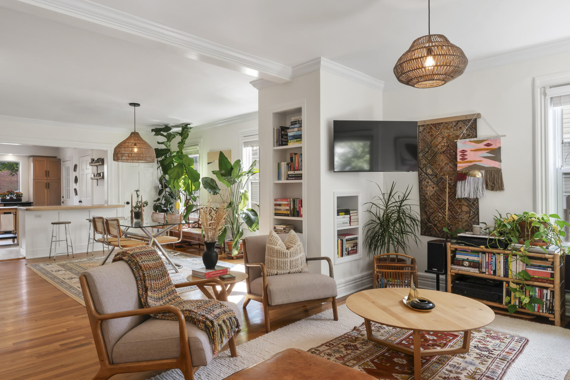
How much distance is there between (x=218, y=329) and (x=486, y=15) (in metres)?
3.23

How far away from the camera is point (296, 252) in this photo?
12.3 ft

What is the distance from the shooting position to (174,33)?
3360 millimetres

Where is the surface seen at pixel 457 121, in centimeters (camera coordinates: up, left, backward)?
(80, -200, -446)

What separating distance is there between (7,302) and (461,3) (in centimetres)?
532

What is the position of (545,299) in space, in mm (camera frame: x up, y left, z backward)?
(-1005, -2378, -3518)

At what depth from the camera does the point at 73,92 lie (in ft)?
17.6

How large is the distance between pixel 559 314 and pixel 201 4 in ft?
13.3

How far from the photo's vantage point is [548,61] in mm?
3929

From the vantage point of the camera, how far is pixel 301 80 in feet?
14.5

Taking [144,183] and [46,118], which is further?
[144,183]

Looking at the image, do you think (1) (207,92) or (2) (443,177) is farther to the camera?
(1) (207,92)

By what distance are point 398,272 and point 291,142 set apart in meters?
1.93

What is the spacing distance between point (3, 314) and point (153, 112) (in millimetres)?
4169

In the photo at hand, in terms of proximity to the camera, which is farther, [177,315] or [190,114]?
[190,114]

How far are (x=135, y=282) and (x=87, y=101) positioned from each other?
14.6 feet

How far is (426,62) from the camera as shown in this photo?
2700 millimetres

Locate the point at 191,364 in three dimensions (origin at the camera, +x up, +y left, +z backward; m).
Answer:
(-1.02, 0.55, -2.19)

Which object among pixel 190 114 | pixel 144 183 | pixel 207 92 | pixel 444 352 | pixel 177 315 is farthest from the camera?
pixel 144 183

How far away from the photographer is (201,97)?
230 inches

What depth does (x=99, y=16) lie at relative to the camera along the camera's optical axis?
114 inches

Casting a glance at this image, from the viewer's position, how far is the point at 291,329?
11.0 feet

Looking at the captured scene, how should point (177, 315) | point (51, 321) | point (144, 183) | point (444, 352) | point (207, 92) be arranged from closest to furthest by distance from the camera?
point (177, 315) < point (444, 352) < point (51, 321) < point (207, 92) < point (144, 183)
